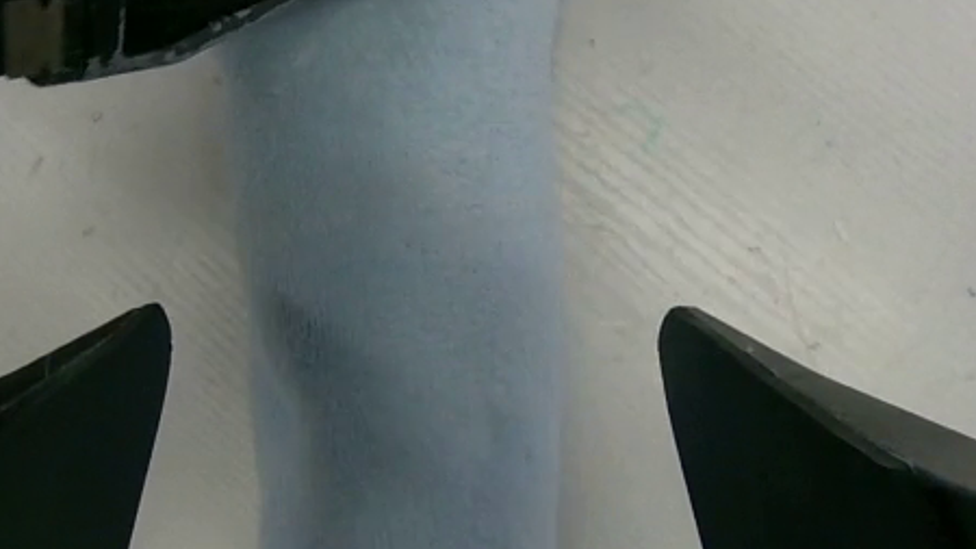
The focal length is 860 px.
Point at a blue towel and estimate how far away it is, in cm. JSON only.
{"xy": [391, 105], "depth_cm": 16.7}
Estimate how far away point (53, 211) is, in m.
0.237
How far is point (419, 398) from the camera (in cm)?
16.9
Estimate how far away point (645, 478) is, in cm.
22.7
